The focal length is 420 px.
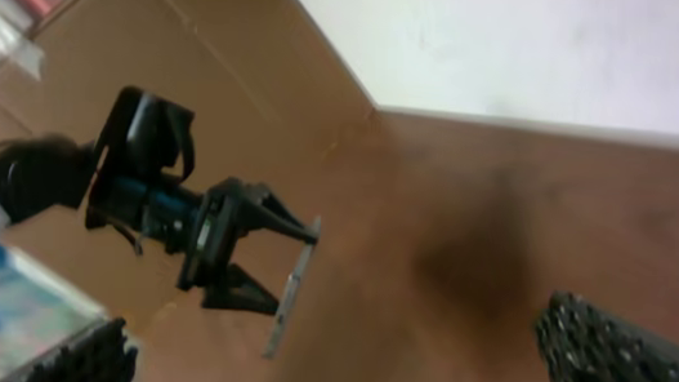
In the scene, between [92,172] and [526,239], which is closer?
[92,172]

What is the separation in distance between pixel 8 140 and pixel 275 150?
21.59 inches

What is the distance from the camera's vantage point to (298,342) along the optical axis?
613 millimetres

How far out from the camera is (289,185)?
1.03 metres

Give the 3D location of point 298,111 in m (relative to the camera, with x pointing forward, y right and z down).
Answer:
(0.993, -0.099, -0.189)

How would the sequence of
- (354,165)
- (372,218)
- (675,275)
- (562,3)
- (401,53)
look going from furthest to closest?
(354,165), (401,53), (372,218), (562,3), (675,275)

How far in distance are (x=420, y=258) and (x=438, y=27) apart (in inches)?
13.80

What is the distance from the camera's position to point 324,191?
0.91 m

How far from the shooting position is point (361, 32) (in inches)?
33.39

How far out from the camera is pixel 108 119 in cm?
35.3

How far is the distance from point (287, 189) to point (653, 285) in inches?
30.33

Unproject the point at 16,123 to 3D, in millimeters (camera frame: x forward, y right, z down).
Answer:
(797, -649, -136)

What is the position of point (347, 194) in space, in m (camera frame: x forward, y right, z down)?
(0.835, 0.014, 0.006)

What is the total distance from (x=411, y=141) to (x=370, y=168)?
3.85 inches

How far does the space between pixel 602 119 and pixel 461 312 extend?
0.988 feet

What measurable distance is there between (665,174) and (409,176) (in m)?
0.37

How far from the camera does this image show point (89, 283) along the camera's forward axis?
92.5 cm

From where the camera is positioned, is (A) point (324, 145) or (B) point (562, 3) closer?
(B) point (562, 3)

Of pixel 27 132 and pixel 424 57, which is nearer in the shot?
pixel 424 57

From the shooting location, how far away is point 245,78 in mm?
930

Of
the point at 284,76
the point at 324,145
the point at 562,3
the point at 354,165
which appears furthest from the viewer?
the point at 324,145

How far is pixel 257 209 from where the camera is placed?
0.35 m

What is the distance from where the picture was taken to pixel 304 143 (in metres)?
1.02
